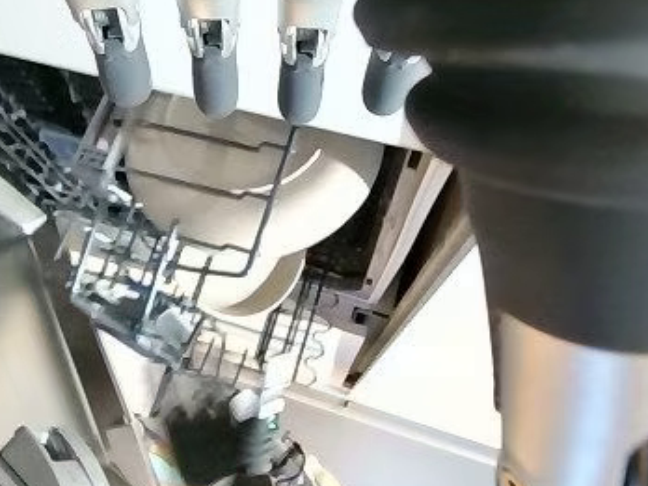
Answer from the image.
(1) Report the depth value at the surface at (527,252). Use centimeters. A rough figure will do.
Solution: 8 cm
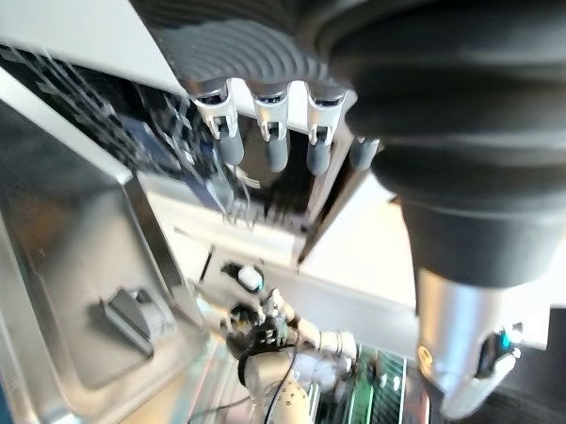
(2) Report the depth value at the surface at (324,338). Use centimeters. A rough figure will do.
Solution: 109 cm
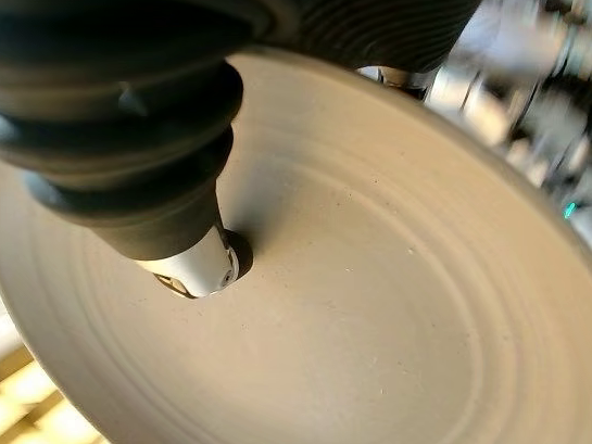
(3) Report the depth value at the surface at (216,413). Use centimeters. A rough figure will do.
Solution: 18 cm
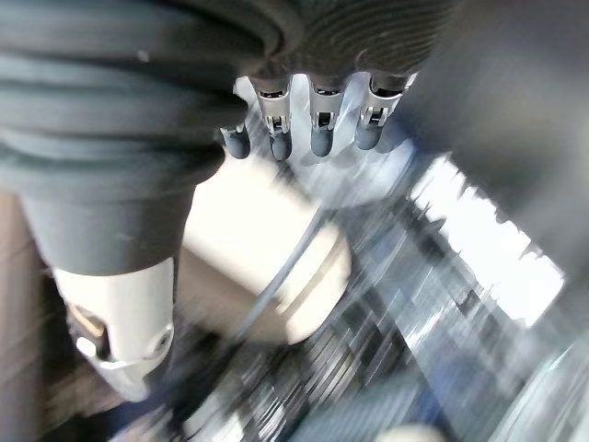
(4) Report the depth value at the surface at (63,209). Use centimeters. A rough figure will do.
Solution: 6 cm
